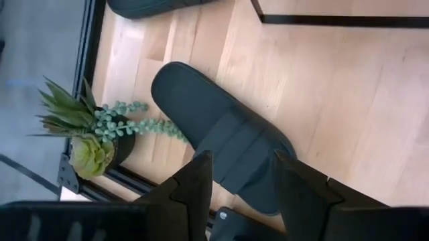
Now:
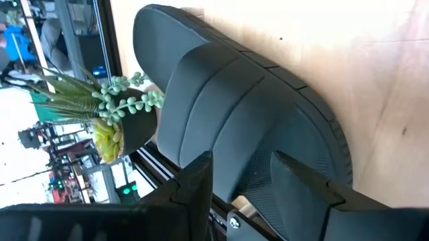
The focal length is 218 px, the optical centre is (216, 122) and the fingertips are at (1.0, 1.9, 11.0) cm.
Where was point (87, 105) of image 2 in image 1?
[85, 121]
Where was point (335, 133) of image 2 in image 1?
[294, 156]
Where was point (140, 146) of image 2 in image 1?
[111, 168]
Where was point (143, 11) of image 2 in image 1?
[171, 65]
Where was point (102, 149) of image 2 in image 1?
[86, 164]
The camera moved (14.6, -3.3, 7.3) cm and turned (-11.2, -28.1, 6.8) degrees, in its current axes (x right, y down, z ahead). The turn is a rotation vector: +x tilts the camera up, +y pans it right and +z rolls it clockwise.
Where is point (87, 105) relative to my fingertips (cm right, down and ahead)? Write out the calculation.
Same point in image 1: (85, 121)
Lens distortion: small
Without the rotation = (85, 121) rotated by (11.2, 28.1, -6.8) degrees = (202, 88)
Shift in x = 202 - 87 = 115 px
Pixels from centre = 202 - 216 = -14 px
Depth = (focal length * move right - pixels from centre * move ahead) / shift = (218 * 14.6 - (-14) * 7.3) / 115 = (3182.8 - (-102.2)) / 115 = 3285 / 115 = 28.6 cm
Right of the camera: about -17.2 cm
Down from the camera: about -2.3 cm
From the fingertips = (right, down, depth) - fingertips = (-17.2, -2.3, 28.6) - (1.0, 1.9, 11.0) = (-18.2, -4.2, 17.6) cm
Between the fingers? no
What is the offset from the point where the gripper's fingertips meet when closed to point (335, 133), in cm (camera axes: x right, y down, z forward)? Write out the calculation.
Same point in image 1: (294, 156)
Lens distortion: small
Without the rotation = (294, 156) rotated by (11.2, 28.1, -6.8) degrees = (457, 96)
Shift in x = 457 - 335 = 122 px
Pixels from centre = 457 - 216 = 241 px
Depth = (focal length * move right - pixels from centre * move ahead) / shift = (218 * 14.6 - 241 * 7.3) / 122 = (3182.8 - 1759.3) / 122 = 1423.5 / 122 = 11.7 cm
Right of the camera = (x - centre x) * depth / focal length = (335 - 216) * 11.7 / 218 = 6.4 cm
Down from the camera = (y - centre y) * depth / focal length = (133 - 122) * 11.7 / 218 = 0.6 cm
From the fingertips = (right, down, depth) - fingertips = (6.4, 0.6, 11.7) - (1.0, 1.9, 11.0) = (5.4, -1.3, 0.7) cm
Between the fingers? no
